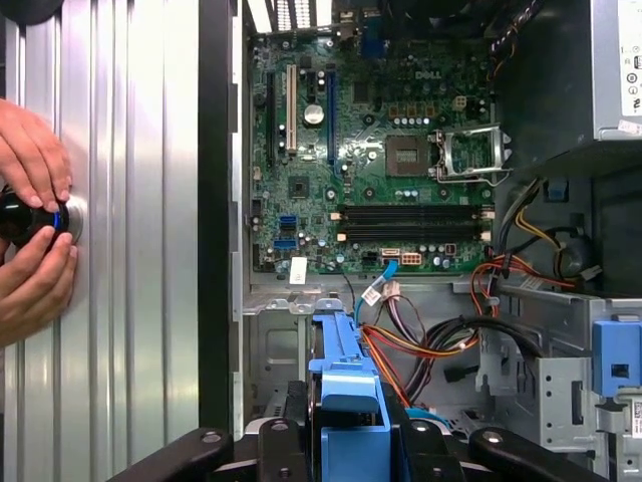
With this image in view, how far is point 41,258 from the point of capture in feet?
1.260

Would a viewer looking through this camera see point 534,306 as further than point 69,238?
No

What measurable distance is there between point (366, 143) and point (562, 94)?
17.4cm

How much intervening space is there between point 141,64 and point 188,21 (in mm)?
69

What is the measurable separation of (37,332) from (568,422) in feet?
1.628

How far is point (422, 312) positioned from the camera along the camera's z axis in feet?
1.347

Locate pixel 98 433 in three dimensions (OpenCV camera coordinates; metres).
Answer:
(-0.238, 0.200, 0.419)

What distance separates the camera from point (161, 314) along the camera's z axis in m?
0.422

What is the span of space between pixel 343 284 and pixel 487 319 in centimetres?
13.9

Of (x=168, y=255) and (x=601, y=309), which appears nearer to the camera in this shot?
(x=601, y=309)

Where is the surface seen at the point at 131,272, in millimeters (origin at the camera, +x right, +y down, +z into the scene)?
(-203, 28, 424)

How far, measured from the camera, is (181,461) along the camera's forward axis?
0.093 m

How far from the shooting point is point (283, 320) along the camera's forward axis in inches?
16.33

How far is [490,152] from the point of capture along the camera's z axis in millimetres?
400

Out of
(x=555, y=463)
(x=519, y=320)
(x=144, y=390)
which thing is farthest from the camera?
(x=144, y=390)

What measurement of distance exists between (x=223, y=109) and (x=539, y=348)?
0.285 metres

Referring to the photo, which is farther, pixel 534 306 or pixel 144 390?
pixel 144 390

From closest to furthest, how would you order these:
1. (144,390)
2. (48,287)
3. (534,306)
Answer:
(534,306) → (48,287) → (144,390)

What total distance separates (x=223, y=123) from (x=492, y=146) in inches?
10.64

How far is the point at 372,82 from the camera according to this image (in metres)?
0.404

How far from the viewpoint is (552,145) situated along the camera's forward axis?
0.307 metres

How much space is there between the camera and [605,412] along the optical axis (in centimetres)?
25.0

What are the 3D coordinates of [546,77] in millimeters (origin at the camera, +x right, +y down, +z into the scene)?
(180, -135, 314)
